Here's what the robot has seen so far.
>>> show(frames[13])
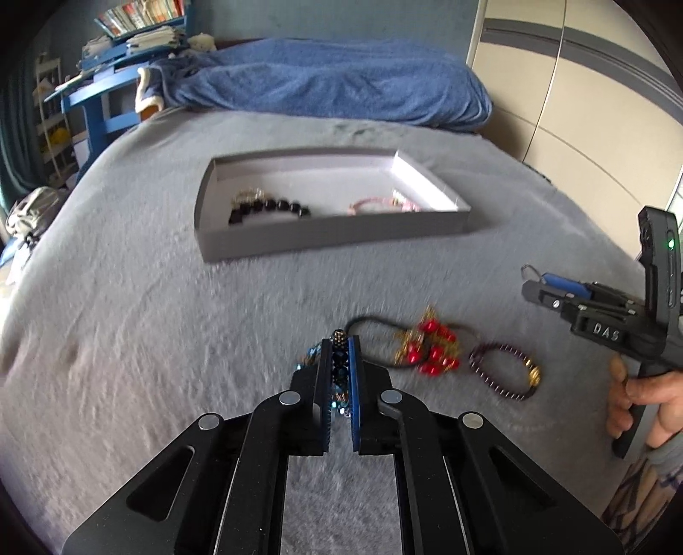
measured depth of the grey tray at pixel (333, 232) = 23.6 cm.
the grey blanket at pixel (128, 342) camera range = 14.7 cm.
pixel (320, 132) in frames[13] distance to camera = 53.7 cm.
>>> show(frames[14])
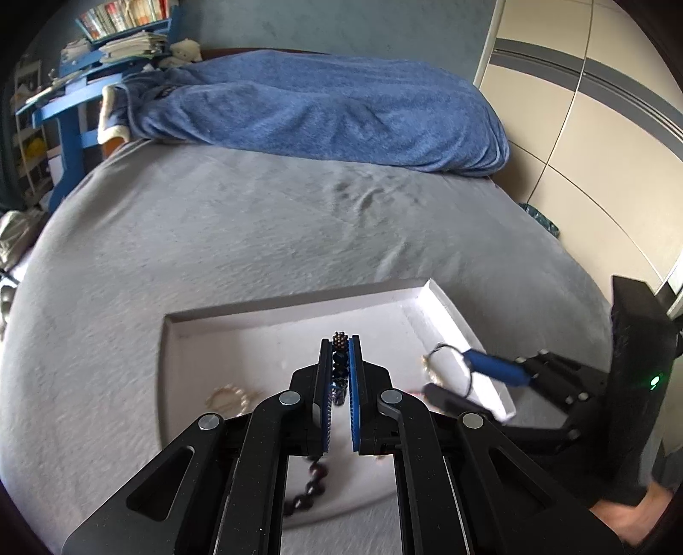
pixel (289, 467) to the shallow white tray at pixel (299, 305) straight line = 15.1 cm.
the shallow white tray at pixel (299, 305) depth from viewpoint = 25.5 cm.
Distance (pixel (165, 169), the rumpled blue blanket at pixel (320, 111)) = 44.8 cm.
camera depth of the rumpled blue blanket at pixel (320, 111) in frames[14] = 63.7 cm.
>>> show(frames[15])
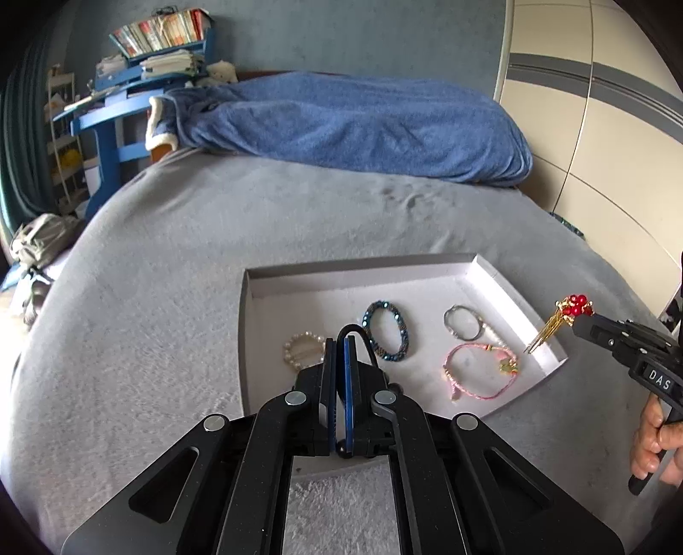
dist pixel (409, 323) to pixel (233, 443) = 22.3 cm.
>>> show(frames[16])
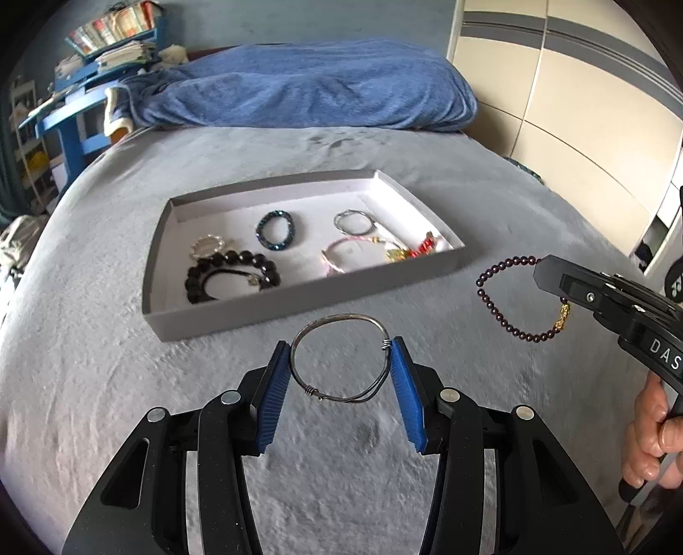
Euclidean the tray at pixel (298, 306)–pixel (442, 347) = 12.3 cm.
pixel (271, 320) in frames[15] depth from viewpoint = 24.3 cm.
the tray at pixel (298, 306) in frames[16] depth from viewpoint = 20.4 cm.
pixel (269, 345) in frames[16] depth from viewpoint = 18.7 cm.
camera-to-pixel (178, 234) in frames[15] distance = 33.8 cm.
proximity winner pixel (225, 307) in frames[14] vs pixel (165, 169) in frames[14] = Pixel (225, 307) in frames[14].
